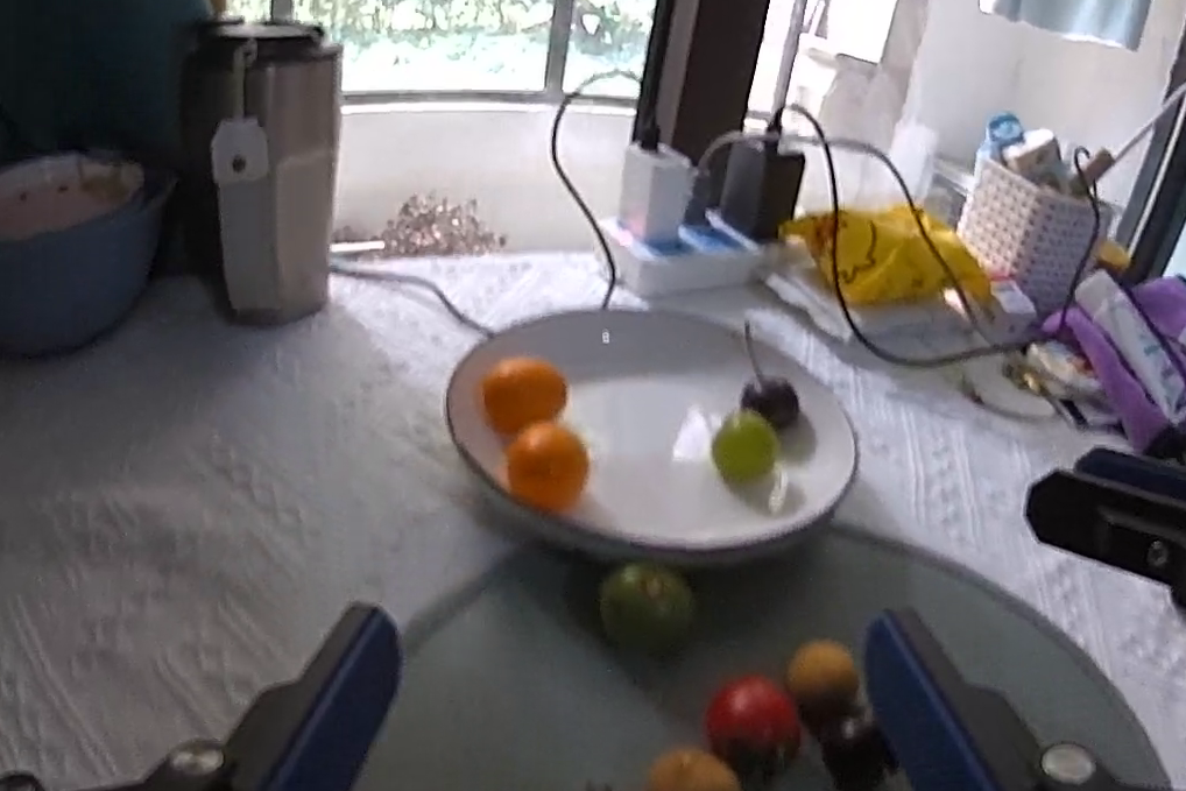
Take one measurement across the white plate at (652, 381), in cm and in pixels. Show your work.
Real size ~ 17.5 cm
Edge pixels: (447, 421), (856, 451)
Size in pixels = sqrt((856 - 447)**2 + (451 - 421)**2) = 410 px
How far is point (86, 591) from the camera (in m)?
0.207
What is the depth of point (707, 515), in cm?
28.9
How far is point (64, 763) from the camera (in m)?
0.155
